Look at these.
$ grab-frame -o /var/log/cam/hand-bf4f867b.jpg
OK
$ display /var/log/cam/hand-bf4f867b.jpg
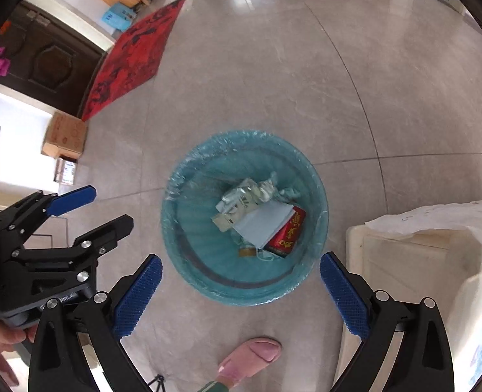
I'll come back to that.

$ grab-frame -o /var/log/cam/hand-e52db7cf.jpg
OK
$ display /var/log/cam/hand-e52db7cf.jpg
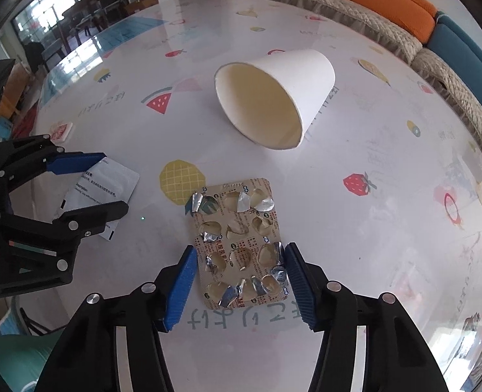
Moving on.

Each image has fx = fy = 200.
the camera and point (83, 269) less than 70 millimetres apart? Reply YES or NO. NO
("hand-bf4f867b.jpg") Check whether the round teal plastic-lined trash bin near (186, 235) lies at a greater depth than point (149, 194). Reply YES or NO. NO
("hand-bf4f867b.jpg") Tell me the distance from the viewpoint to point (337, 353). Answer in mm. 366
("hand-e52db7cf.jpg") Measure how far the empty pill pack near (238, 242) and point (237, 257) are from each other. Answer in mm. 9
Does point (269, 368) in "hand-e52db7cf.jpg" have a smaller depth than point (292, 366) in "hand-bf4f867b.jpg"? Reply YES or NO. YES
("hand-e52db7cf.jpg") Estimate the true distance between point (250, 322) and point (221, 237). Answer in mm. 57
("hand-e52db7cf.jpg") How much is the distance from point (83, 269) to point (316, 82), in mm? 227
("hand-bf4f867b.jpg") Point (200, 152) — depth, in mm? 279
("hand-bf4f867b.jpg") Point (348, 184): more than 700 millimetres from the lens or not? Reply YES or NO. NO
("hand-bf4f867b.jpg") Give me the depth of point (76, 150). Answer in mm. 803
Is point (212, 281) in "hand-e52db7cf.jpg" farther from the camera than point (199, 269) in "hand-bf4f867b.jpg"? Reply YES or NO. NO
